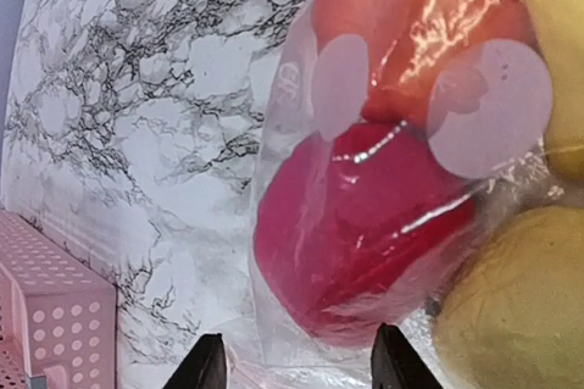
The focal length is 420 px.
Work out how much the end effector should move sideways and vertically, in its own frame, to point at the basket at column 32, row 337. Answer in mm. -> left: 171 and down: 127
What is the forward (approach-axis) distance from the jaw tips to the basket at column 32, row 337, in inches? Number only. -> 3.0
